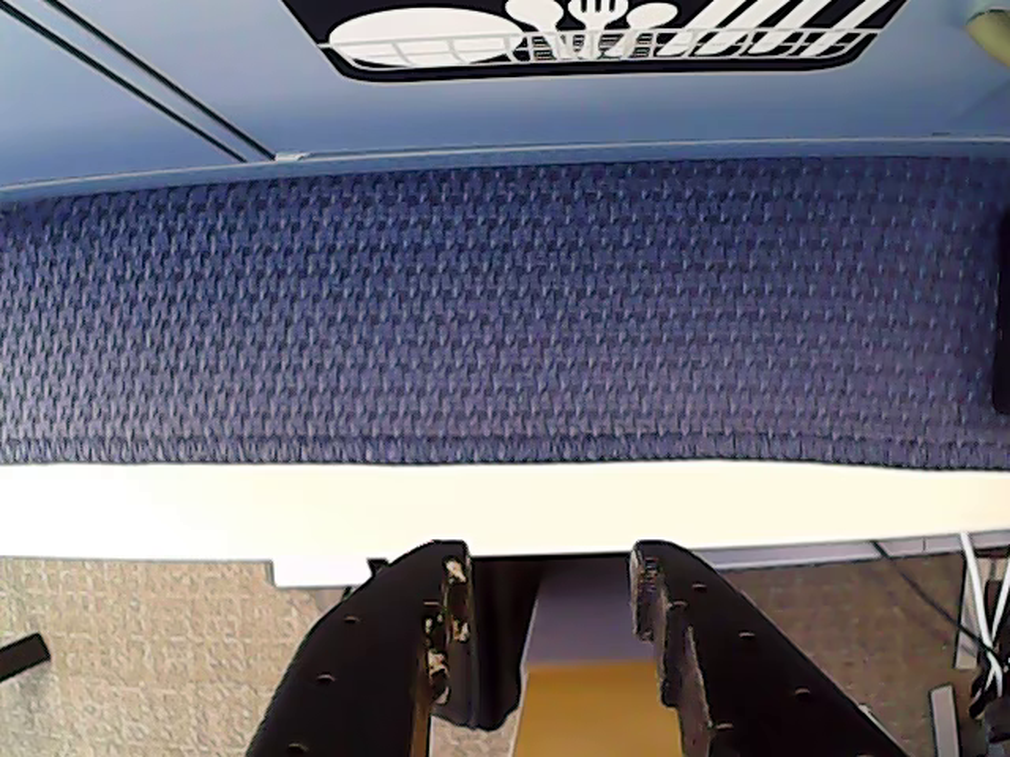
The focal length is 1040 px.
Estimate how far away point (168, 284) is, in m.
0.297
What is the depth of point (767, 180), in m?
0.286
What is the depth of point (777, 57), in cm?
22.6
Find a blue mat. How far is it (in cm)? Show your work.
Location: (505, 300)
Edge pixels: (504, 167), (504, 462)
Apparent span = 462 - 167 = 295 px
True span ≈ 8.4 cm
Depth = focal length × true span / apparent span = 1040 × 8.4 / 295 = 29.6 cm
